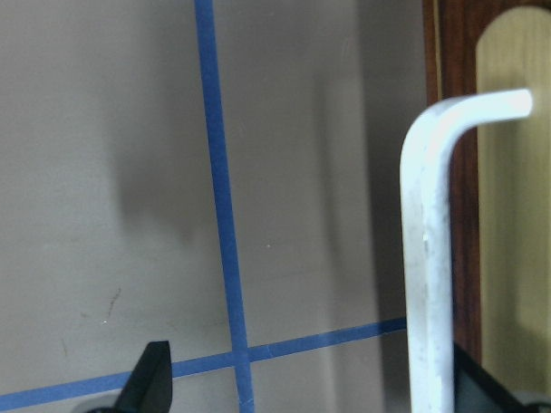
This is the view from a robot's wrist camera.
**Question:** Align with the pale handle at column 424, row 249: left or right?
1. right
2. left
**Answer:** 1

